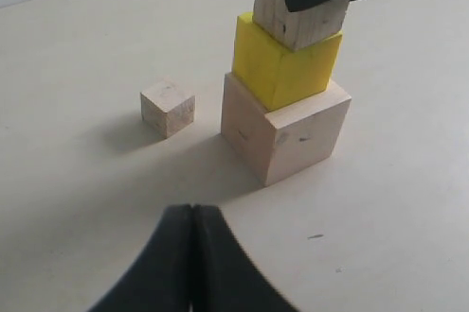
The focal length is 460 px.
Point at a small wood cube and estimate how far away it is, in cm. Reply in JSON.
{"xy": [167, 104], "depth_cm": 45.1}
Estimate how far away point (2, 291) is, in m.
0.362
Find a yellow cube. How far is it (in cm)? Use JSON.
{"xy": [280, 76], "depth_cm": 35.9}
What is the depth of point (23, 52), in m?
0.572
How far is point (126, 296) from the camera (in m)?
0.076
